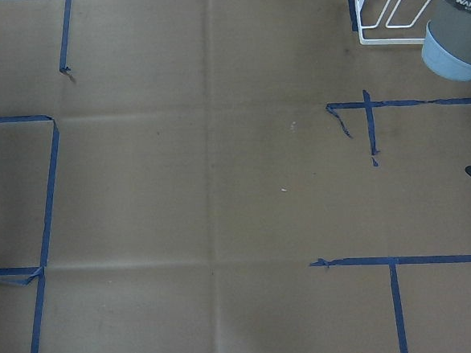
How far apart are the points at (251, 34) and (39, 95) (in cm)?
36.3
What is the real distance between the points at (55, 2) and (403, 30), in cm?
59.6
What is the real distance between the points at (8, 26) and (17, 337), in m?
0.514
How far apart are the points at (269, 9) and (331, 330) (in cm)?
51.5
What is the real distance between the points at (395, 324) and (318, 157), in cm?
25.1
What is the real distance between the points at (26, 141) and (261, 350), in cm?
46.6
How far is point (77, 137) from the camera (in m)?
0.882
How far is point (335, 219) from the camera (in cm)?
80.2
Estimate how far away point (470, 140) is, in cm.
84.0
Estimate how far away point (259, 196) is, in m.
0.825
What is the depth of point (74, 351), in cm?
75.0
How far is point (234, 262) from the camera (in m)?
0.786
